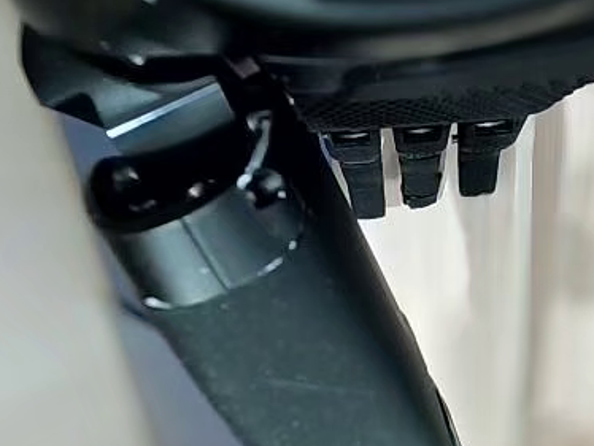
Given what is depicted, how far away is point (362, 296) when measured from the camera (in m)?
0.07

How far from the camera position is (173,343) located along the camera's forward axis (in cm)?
6.8

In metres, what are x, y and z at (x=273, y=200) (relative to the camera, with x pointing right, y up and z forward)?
(-0.003, 0.003, 0.063)

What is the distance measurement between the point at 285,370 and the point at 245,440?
0.02 metres

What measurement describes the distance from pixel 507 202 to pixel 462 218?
0.057 ft

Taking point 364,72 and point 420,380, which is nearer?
point 364,72

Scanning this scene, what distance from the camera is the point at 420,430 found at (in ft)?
0.27

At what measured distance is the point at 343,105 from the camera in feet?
0.23

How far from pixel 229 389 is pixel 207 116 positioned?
38 millimetres

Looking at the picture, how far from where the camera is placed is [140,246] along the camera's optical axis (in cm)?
6.2

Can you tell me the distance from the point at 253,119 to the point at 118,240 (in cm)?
2.2

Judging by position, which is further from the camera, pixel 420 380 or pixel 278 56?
pixel 420 380

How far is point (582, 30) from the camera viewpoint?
0.05 metres

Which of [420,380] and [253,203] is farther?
[420,380]

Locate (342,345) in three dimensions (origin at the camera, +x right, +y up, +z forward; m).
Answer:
(0.007, -0.018, 0.070)

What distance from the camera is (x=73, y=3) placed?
0.177 ft

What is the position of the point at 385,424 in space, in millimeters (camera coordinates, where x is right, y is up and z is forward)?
(15, -34, 77)

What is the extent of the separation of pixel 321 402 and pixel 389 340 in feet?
0.05

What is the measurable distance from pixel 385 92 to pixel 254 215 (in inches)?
0.94

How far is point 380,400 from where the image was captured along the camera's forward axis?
0.246ft

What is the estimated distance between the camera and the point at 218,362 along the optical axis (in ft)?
0.22
